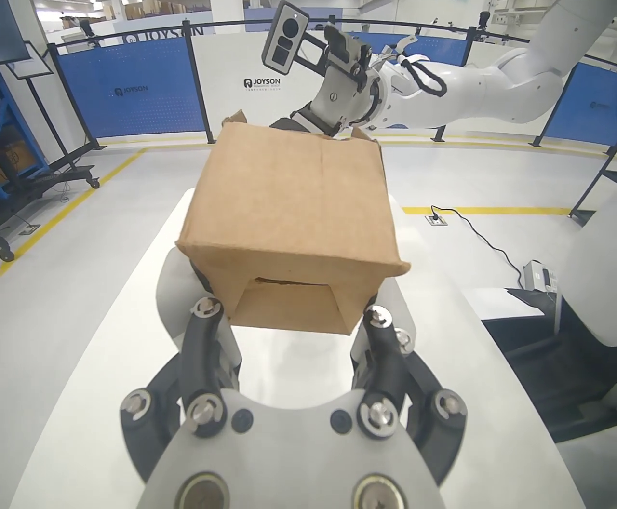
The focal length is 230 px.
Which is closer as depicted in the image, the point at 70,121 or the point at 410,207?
the point at 410,207

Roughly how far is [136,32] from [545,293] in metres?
3.79

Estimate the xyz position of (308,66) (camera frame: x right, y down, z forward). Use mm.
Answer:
(18, -252, 291)

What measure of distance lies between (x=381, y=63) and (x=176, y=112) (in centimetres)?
320.1

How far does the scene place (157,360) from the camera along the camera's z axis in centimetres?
30.1

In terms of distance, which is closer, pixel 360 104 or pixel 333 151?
pixel 333 151

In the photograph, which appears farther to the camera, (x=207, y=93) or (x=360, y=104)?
(x=207, y=93)

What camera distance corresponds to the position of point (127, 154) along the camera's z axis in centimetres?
262.2

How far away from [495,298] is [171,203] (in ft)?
6.63

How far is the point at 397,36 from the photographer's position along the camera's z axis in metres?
2.19

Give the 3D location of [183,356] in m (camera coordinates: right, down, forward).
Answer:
(-0.036, 0.032, 0.074)

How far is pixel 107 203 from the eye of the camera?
1808 millimetres

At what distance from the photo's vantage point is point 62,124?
94.13 inches

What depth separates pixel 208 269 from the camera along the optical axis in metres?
0.09

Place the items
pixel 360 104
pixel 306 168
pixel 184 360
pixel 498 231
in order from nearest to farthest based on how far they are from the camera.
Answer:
pixel 184 360 < pixel 306 168 < pixel 360 104 < pixel 498 231

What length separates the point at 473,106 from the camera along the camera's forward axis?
0.34 metres

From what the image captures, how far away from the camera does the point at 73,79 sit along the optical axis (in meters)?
2.33

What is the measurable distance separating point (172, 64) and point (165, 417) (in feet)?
10.98

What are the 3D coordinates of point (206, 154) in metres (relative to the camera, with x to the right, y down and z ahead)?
(-0.988, -1.155, 2.528)

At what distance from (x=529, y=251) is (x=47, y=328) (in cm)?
272.3

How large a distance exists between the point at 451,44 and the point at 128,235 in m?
3.56

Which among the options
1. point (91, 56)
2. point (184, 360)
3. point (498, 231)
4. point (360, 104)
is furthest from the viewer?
point (91, 56)

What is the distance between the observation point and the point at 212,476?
47 mm
